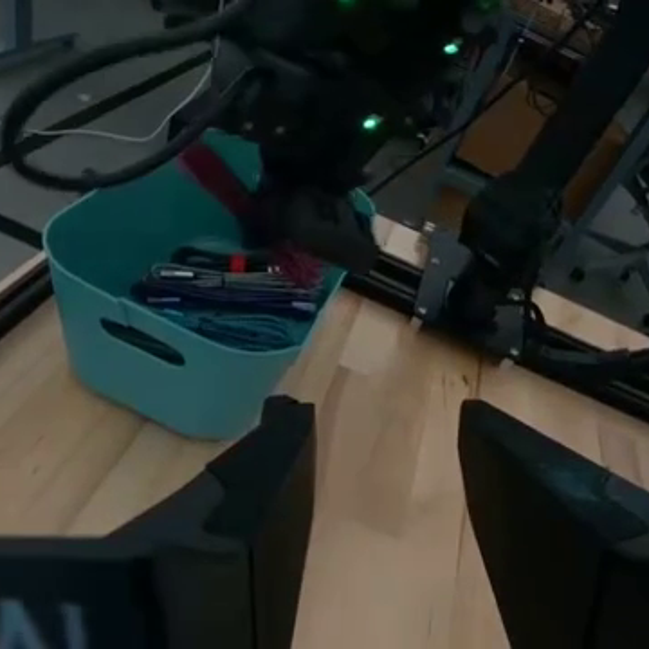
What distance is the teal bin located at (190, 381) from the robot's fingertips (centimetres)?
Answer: 29.8 cm
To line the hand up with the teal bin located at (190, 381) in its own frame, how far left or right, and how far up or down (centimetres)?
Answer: 11.3 cm to the left and 10.8 cm down
